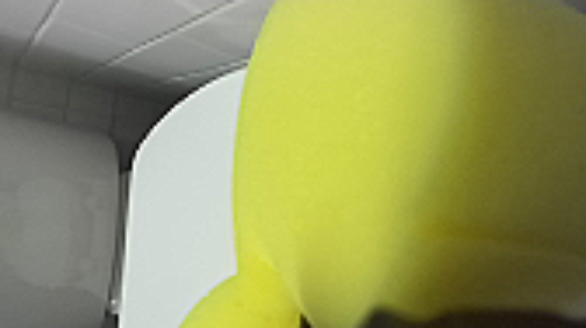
> Which is at a greater distance from the camera, the white lid at (x=183, y=211) or point (x=33, y=284)?
Point (x=33, y=284)
> i need the depth for point (x=176, y=144)
Around 31.2 centimetres
> Out of point (x=92, y=218) and point (x=26, y=88), which is closer in?
Point (x=92, y=218)
> How far from the camera would you say point (x=172, y=144) is?
Around 31.6 centimetres
> What distance is point (x=33, y=106) from the camera at?
Around 54.2 centimetres
> What's the straight distance from the white lid at (x=183, y=211) over to point (x=169, y=134)?
Around 8.4 centimetres
